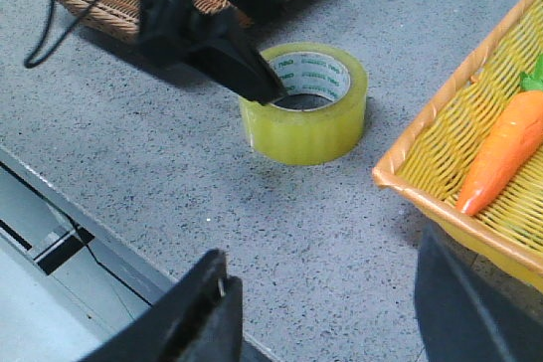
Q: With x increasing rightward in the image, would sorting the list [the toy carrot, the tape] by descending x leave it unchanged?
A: yes
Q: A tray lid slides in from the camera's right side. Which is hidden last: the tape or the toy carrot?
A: the tape
